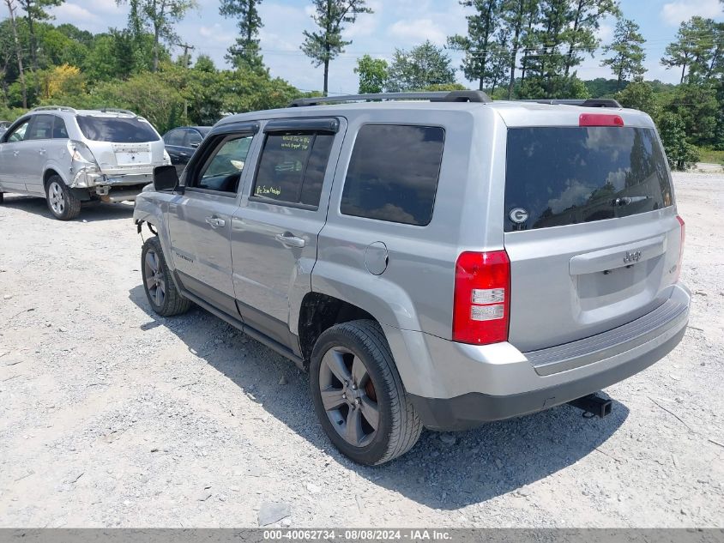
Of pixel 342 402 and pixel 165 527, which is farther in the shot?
pixel 342 402

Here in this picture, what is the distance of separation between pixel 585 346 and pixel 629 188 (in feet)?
2.93

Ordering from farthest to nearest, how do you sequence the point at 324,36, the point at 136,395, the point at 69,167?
1. the point at 324,36
2. the point at 69,167
3. the point at 136,395

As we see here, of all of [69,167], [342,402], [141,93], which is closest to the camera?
[342,402]

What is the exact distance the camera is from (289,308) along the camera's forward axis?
333 cm

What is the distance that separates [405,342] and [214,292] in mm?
2182

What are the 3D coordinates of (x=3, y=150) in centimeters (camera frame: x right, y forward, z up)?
(-729, 1087, 246)

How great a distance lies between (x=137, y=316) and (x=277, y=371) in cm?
196

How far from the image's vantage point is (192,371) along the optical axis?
4155 mm

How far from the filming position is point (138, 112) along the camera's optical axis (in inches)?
1239

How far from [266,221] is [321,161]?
0.57m

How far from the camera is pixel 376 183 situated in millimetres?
2834

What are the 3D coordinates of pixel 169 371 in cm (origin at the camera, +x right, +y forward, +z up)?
(-149, 415, -78)

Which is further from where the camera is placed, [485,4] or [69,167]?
[485,4]

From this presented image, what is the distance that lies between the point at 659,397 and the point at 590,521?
153 centimetres

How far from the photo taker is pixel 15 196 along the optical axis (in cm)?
1302

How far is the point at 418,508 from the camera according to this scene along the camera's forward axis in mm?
2697

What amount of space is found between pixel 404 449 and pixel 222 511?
3.19 feet

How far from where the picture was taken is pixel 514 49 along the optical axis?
49.6 m

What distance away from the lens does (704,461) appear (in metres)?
3.03

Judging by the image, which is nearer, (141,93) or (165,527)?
(165,527)

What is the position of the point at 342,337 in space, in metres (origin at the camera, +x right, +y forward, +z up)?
(-0.10, 2.89, -0.36)

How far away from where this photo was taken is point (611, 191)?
8.92 feet
